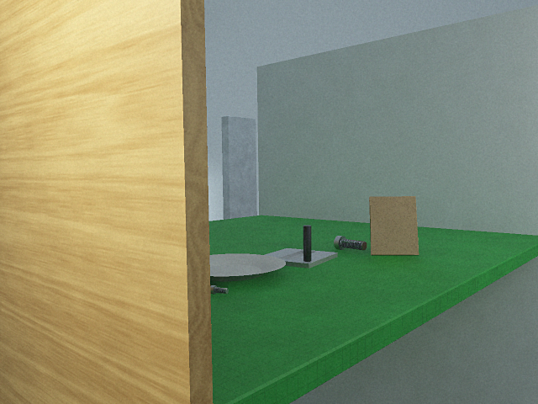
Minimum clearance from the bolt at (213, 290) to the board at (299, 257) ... 21.7 centimetres
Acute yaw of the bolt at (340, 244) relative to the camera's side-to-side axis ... 47°
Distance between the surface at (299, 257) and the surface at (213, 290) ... 30.6 centimetres
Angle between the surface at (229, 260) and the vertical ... 72°
